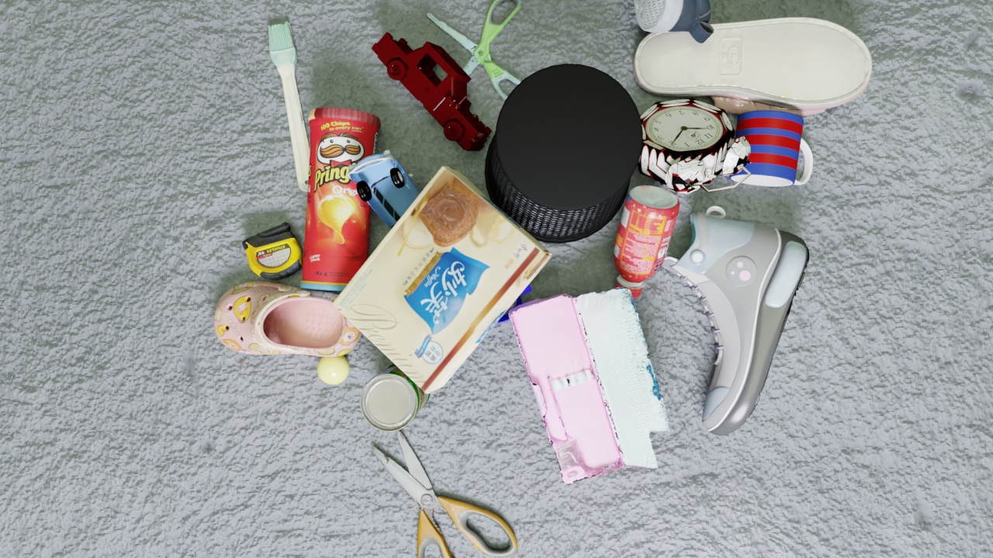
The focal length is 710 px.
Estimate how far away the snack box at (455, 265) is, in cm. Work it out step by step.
Edge pixels: (499, 209), (380, 351)
Actual size ~ 20.8 cm
Size in the image = sqrt((499 - 380)**2 + (351 - 209)**2) = 185 px
Distance = focal length * actual size / size in the image = 710 * 20.8 / 185 = 79.8 cm
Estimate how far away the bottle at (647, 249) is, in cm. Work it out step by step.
Edge pixels: (665, 189), (634, 298)
Actual size ~ 13.6 cm
Size in the image = sqrt((665 - 634)**2 + (298 - 189)**2) = 113 px
Distance = focal length * actual size / size in the image = 710 * 13.6 / 113 = 85.5 cm
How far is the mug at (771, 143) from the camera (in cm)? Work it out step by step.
Edge pixels: (731, 176), (810, 176)
Actual size ~ 9.7 cm
Size in the image = 810 - 731 = 79 px
Distance = focal length * actual size / size in the image = 710 * 9.7 / 79 = 87.2 cm
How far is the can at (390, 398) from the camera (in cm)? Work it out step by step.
Edge pixels: (409, 379), (370, 423)
Actual size ~ 7.1 cm
Size in the image = sqrt((409 - 370)**2 + (423 - 379)**2) = 59 px
Distance = focal length * actual size / size in the image = 710 * 7.1 / 59 = 85.4 cm
